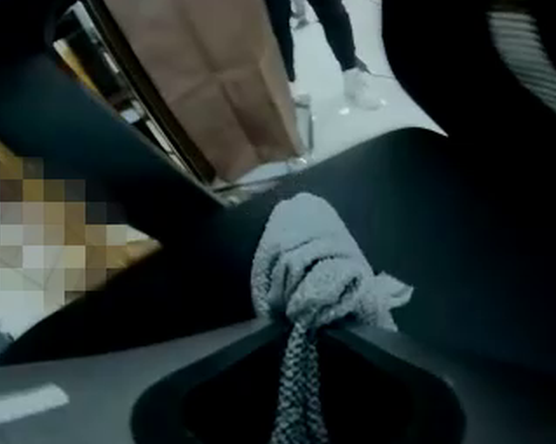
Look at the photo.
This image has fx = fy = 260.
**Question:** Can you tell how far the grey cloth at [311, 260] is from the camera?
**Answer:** 112 millimeters.

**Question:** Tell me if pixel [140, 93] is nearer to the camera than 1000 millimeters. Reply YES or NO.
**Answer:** YES.

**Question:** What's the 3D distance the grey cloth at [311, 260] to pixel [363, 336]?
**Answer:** 38 millimeters.

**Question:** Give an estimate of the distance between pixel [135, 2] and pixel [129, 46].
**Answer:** 93 millimeters.

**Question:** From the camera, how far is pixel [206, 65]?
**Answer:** 541 millimeters.

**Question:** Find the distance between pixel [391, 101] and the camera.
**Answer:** 1214 millimeters.

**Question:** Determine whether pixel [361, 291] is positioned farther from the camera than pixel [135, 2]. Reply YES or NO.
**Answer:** NO.

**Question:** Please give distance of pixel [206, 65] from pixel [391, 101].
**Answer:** 1054 millimeters.

